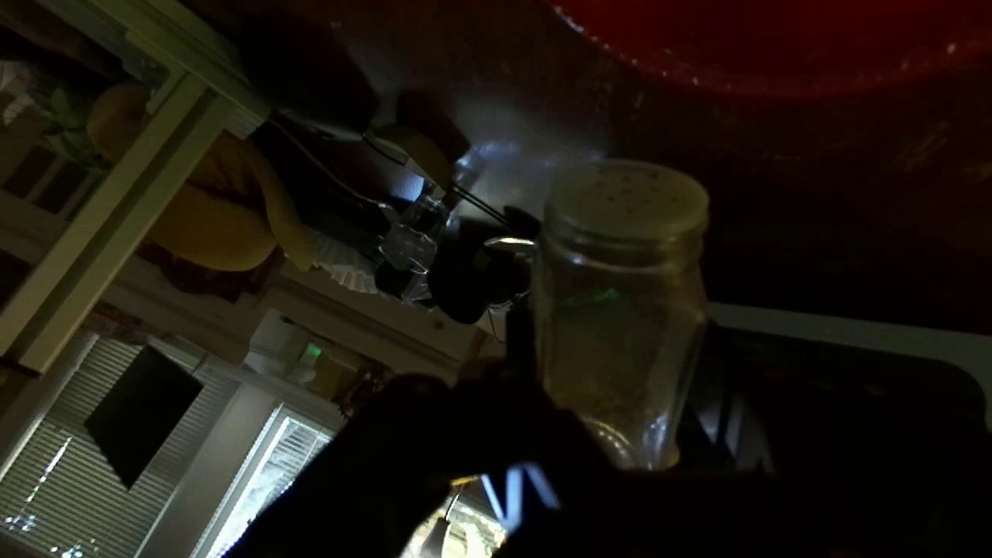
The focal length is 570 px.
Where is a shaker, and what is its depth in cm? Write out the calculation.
Position in the image: (621, 325)
Endpoints: (531, 310), (706, 318)
Apparent span = sqrt((706 - 531)^2 + (318 - 310)^2) = 175 px
Physical span ≈ 4.5 cm
Depth = focal length * physical span / apparent span = 570 * 4.5 / 175 = 14.7 cm
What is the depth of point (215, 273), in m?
1.97
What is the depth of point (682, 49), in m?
0.18
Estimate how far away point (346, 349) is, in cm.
208.0
